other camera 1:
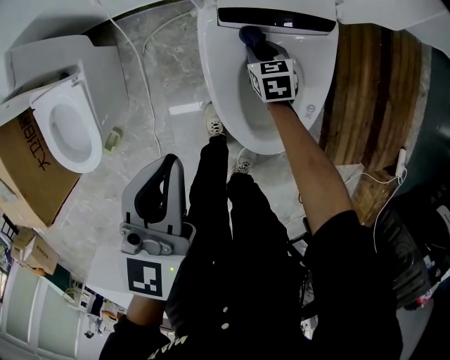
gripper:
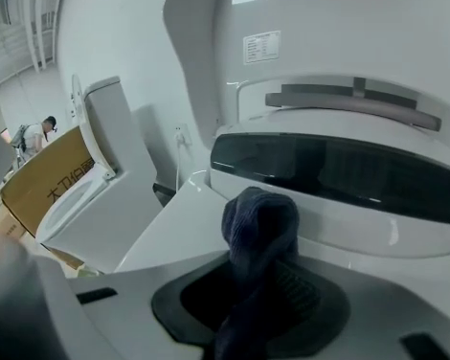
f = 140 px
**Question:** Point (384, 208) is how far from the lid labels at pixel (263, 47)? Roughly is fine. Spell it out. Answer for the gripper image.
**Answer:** two hundred nine millimetres

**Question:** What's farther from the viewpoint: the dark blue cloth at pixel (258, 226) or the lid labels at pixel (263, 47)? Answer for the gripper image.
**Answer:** the lid labels

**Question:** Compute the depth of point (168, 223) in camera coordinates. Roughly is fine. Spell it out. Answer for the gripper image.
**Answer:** one hundred sixty-one millimetres

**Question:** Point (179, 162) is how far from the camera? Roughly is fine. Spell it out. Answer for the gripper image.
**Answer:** six hundred sixty-five millimetres

